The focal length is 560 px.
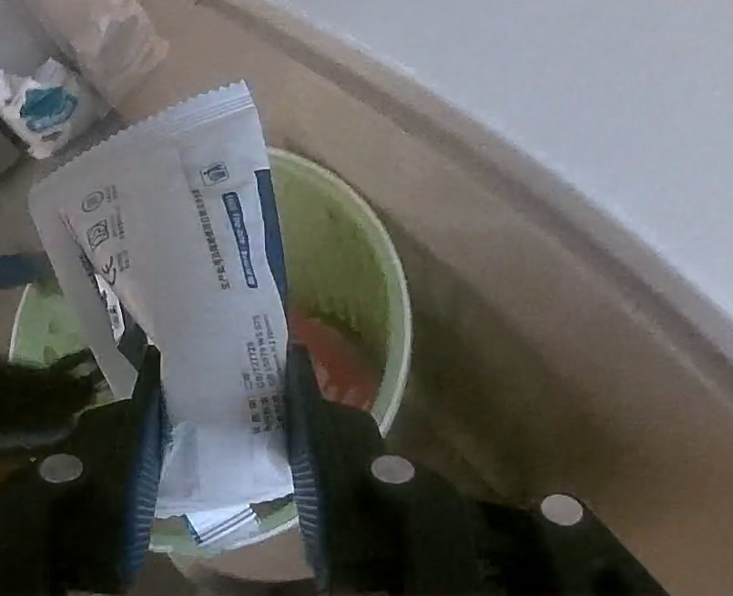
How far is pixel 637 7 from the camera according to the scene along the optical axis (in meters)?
0.18

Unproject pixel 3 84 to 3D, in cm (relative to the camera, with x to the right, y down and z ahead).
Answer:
(-89.1, -52.8, 111.1)

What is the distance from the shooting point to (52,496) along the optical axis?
0.218 feet

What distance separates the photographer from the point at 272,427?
118 millimetres

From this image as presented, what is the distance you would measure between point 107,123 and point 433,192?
1.35m

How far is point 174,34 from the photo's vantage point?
1.214 ft

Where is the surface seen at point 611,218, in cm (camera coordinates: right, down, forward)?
(7.4, -2.1, 15.4)

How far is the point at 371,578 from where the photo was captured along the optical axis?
0.232ft

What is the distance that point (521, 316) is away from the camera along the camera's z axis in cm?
27.8

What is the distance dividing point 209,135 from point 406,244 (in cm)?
23.1

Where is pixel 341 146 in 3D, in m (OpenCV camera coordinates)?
(-0.012, -0.083, 0.304)

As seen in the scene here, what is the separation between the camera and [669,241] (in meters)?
0.15

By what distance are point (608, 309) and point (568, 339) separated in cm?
4.8

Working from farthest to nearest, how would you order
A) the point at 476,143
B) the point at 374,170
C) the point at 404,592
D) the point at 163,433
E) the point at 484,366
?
the point at 484,366 > the point at 374,170 > the point at 476,143 > the point at 163,433 > the point at 404,592

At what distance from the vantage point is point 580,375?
266 millimetres

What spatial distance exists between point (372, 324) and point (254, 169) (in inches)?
13.63

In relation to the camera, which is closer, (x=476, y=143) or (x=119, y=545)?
(x=119, y=545)

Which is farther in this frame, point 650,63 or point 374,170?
point 374,170

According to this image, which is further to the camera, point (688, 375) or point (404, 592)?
point (688, 375)

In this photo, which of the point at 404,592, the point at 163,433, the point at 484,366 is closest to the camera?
the point at 404,592

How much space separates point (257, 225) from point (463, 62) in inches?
4.18

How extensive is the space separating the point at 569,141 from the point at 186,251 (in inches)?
4.76

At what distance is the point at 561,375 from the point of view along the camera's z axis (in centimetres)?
28.6
